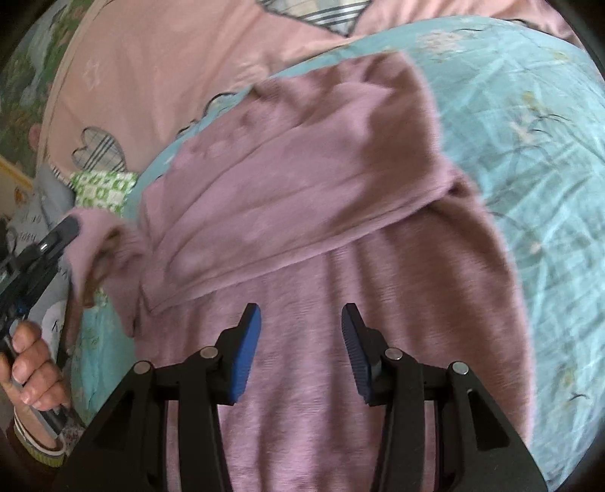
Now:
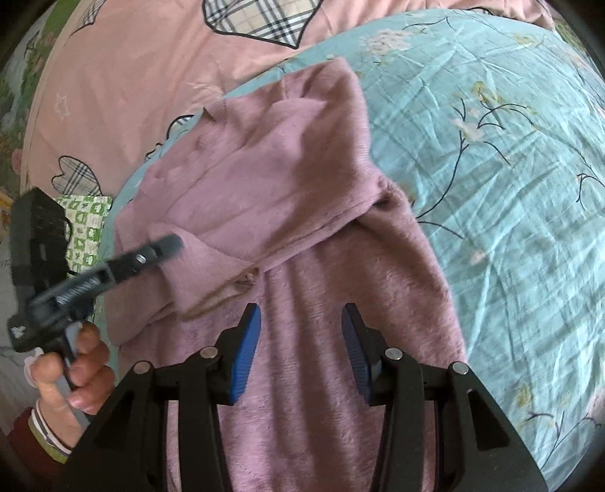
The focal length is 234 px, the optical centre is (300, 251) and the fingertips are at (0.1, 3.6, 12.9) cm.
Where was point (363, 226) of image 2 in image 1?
[436, 211]
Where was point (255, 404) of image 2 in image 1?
[309, 395]
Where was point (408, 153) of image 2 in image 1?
[471, 147]
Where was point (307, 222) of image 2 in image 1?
[379, 202]
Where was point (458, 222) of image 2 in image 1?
[519, 215]
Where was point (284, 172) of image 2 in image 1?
[351, 151]
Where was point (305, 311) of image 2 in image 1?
[374, 293]
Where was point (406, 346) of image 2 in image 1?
[483, 326]
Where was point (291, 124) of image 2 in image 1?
[357, 106]
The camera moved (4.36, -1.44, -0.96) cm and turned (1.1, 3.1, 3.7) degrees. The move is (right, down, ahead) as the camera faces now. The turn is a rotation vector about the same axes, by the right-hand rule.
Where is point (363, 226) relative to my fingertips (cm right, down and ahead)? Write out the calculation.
In image 1: (436, 211)
Lens distortion: too large to triangulate
Depth by eye ≈ 16.4 cm
Right of the camera = (x - centre x) · depth / focal length = (363 - 300) · 16.4 / 234 = 4.4 cm
Down from the camera = (y - centre y) · depth / focal length = (226 - 251) · 16.4 / 234 = -1.8 cm
Offset = (right, down, depth) - fingertips = (4.4, -1.8, 16.4) - (0.1, 3.6, 12.9) = (4.3, -5.4, 3.5) cm
Is that point where the fingertips would close? no
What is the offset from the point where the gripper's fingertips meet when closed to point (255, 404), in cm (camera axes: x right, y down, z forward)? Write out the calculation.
In image 1: (309, 395)
Lens distortion: too large to triangulate
Depth by eye ≈ 16.1 cm
Right of the camera ≈ -3.8 cm
Down from the camera ≈ 12.6 cm
Offset = (right, down, depth) - fingertips = (-3.8, 12.6, 16.1) - (0.1, 3.6, 12.9) = (-3.9, 9.0, 3.2) cm
Is that point where the fingertips would close? no
